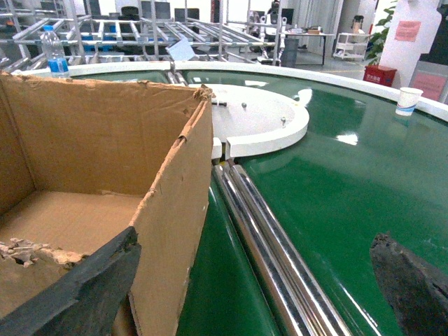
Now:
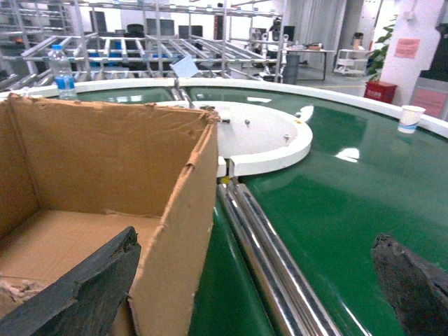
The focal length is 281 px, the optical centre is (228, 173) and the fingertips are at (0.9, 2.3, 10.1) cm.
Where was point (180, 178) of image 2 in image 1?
[172, 149]
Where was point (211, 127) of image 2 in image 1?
[205, 103]
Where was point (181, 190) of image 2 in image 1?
[173, 160]
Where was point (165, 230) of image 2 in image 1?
[156, 196]
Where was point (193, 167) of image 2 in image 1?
[185, 140]
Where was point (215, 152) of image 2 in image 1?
[209, 130]
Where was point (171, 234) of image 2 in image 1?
[162, 201]
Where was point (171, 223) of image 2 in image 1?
[162, 191]
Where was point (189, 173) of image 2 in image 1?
[181, 144]
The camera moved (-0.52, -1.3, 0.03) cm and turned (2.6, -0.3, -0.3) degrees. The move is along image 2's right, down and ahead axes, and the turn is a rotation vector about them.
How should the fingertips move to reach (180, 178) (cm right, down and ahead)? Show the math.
In image 1: (172, 149)
Lens distortion: small
Corrected for the turn = (172, 149) rotated by (-2.6, 0.3, 0.3) degrees = (174, 162)
Parallax in y = 162 - 178 = -16 px
Pixels from centre = 162 - 173 = -11 px
Depth = (focal length · move down - pixels from centre · move ahead) / parallax = (281 · (-1.3) - (-11) · 0.03) / (-16) = (-365.3 - (-0.33)) / (-16) = -364.97 / (-16) = 22.8 cm
Right of the camera = (x - centre x) · depth / focal length = (180 - 228) · 22.8 / 281 = -3.9 cm
Down from the camera = (y - centre y) · depth / focal length = (178 - 173) · 22.8 / 281 = 0.4 cm
Offset = (right, down, depth) - fingertips = (-3.9, 0.4, 22.8) - (0.9, 2.3, 10.1) = (-4.8, -1.9, 12.7) cm
Between the fingers? no
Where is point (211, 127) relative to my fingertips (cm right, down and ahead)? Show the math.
In image 1: (205, 103)
Lens distortion: small
Corrected for the turn = (205, 103) rotated by (-2.6, 0.3, 0.3) degrees = (207, 116)
Parallax in y = 116 - 127 = -11 px
Pixels from centre = 116 - 173 = -57 px
Depth = (focal length · move down - pixels from centre · move ahead) / parallax = (281 · (-1.3) - (-57) · 0.03) / (-11) = (-365.3 - (-1.71)) / (-11) = -363.59 / (-11) = 33.1 cm
Right of the camera = (x - centre x) · depth / focal length = (211 - 228) · 33.1 / 281 = -2.0 cm
Down from the camera = (y - centre y) · depth / focal length = (127 - 173) · 33.1 / 281 = -5.4 cm
Offset = (right, down, depth) - fingertips = (-2.0, -5.4, 33.1) - (0.9, 2.3, 10.1) = (-2.9, -7.7, 23.0) cm
Between the fingers? no
